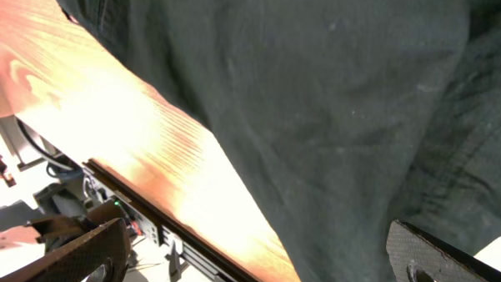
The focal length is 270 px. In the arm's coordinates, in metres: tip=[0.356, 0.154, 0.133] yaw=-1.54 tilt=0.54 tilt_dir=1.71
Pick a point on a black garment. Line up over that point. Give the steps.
Black garment: at (354, 85)
Going straight down, the gripper lands at: (355, 113)
Offset right in the picture ≈ -0.003 m
Offset up in the picture ≈ 0.020 m
Picture right, in the arm's axes = (cos(yaw), sin(yaw)) = (cos(-1.54), sin(-1.54)) = (0.031, -1.000)
Picture up, in the arm's axes = (-sin(yaw), cos(yaw)) = (1.000, 0.031)
Move = offset right × picture right + offset up × picture up = -0.003 × (0.031, -1.000) + 0.020 × (1.000, 0.031) = (0.020, 0.004) m
Target = tip + move = (0.356, 0.154) + (0.020, 0.004) = (0.376, 0.158) m
Length of the move = √(0.020² + 0.004²) = 0.02040 m
Lined up to begin with (within 0.02 m)? 0.02040 ≥ 0.02, so no
